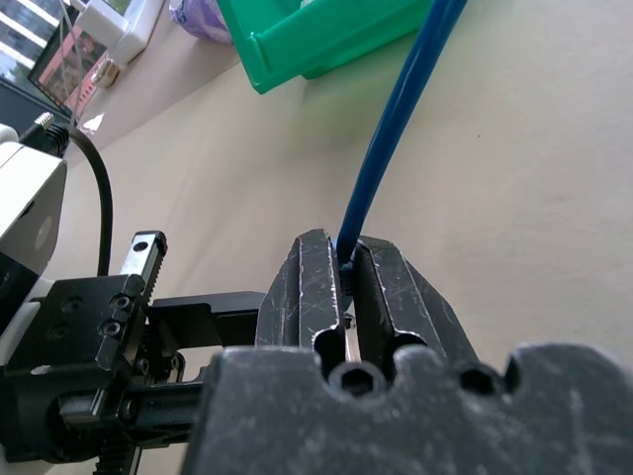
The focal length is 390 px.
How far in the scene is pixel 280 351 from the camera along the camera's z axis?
0.052 meters

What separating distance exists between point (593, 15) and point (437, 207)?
0.288ft

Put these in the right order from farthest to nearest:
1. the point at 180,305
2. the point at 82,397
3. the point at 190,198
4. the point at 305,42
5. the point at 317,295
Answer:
the point at 190,198, the point at 305,42, the point at 180,305, the point at 82,397, the point at 317,295

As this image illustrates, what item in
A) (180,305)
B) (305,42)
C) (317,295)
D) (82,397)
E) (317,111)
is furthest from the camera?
(317,111)

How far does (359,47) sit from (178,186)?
0.173m

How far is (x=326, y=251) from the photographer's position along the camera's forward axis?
0.085 meters

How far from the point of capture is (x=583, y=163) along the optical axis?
0.122m

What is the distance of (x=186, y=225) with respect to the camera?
0.273m

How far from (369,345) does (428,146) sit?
116 millimetres

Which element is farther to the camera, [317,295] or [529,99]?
[529,99]

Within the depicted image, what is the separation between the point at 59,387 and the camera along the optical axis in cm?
9.7

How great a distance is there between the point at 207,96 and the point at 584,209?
295mm

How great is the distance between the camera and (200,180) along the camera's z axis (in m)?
0.285

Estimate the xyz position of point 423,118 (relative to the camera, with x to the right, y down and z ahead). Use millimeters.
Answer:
(51, -53, 174)

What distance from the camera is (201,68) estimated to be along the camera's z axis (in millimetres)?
361

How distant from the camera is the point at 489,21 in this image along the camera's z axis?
17.0cm

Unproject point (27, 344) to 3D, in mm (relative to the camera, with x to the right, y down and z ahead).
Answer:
(-75, 29, 103)

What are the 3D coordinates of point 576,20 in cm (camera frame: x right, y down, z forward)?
(10.0, -8.1, 14.3)

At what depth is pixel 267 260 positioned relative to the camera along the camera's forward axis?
0.205 meters

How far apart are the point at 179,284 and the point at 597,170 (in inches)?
8.74

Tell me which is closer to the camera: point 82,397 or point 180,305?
point 82,397

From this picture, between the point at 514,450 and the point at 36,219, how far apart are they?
110 millimetres

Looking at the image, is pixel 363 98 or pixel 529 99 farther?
pixel 363 98
